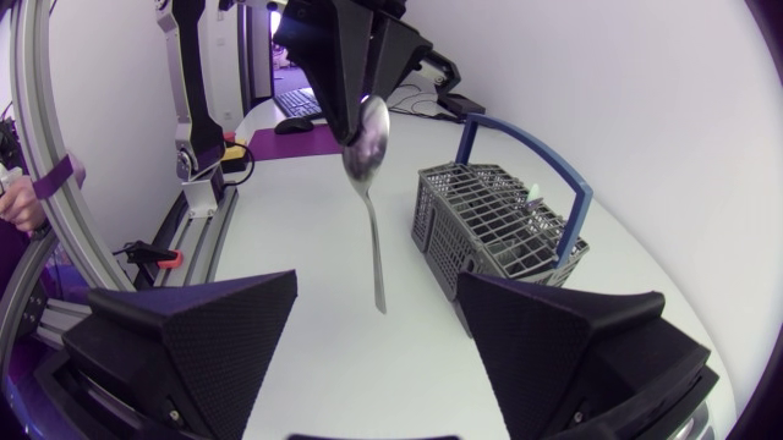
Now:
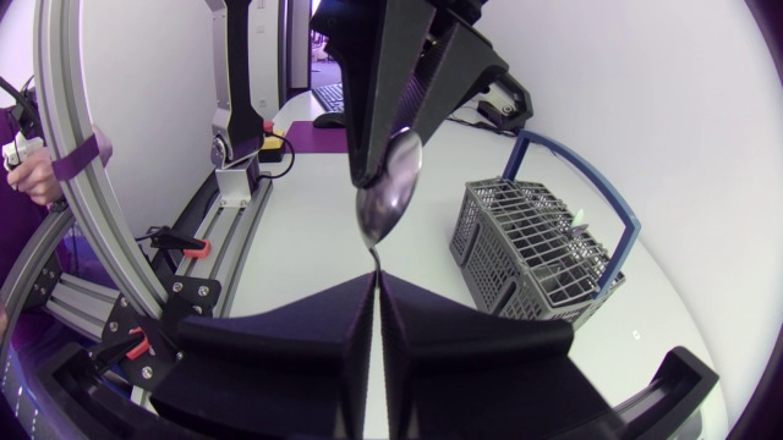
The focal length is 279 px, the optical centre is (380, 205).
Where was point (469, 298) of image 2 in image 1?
[433, 282]
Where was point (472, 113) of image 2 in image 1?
[432, 105]
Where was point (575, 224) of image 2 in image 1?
[530, 198]
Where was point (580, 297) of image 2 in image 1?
[538, 267]
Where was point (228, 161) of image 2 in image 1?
[194, 173]
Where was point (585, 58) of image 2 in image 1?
[539, 41]
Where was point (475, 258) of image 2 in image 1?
[434, 242]
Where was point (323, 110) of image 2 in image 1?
[284, 116]
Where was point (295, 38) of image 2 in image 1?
[256, 48]
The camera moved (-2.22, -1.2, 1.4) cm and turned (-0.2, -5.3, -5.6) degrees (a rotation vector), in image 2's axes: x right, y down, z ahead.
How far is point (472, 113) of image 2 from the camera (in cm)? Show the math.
In image 1: (432, 105)
Lens distortion: too large to triangulate
Depth ~ 114.4 cm
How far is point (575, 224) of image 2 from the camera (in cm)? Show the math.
In image 1: (530, 198)
Lens distortion: too large to triangulate
Depth ~ 28.4 cm
